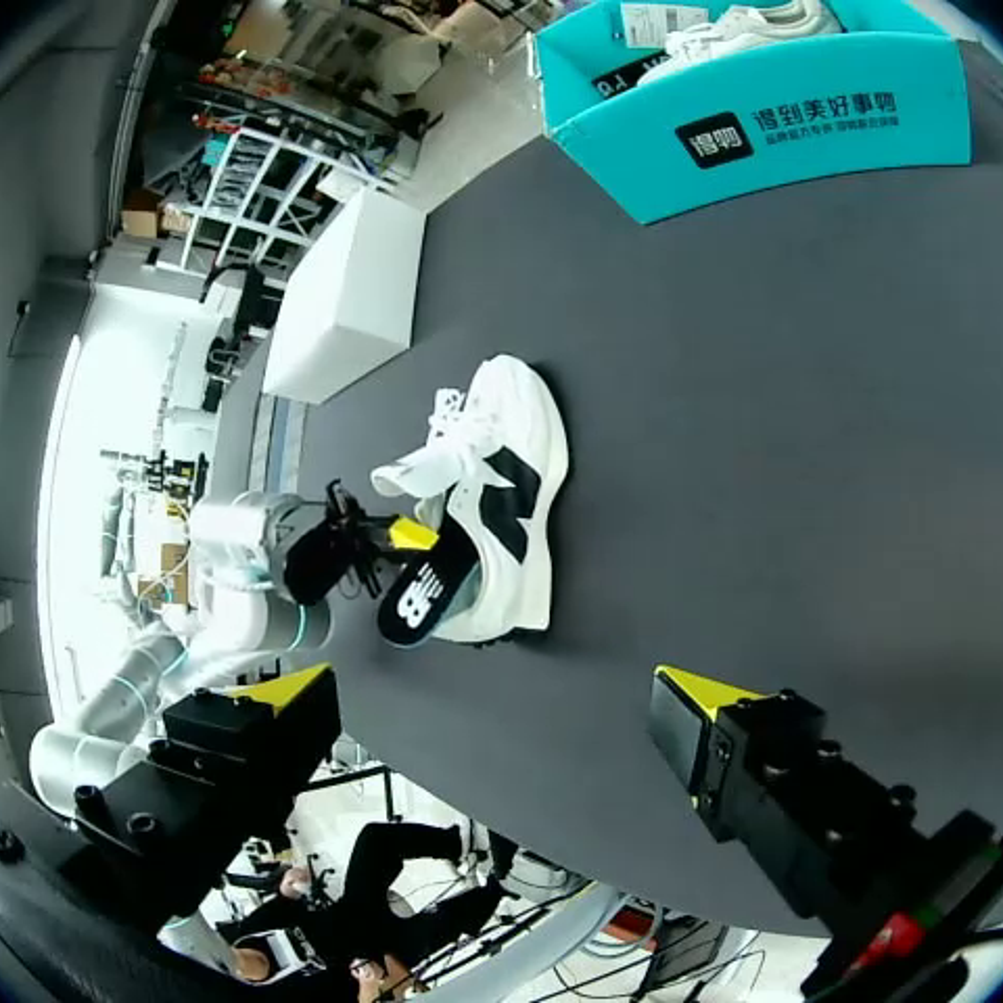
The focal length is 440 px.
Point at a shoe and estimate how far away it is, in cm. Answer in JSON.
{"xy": [496, 450], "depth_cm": 40.5}
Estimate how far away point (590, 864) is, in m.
0.348
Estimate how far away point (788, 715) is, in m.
0.062
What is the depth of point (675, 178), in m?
0.289
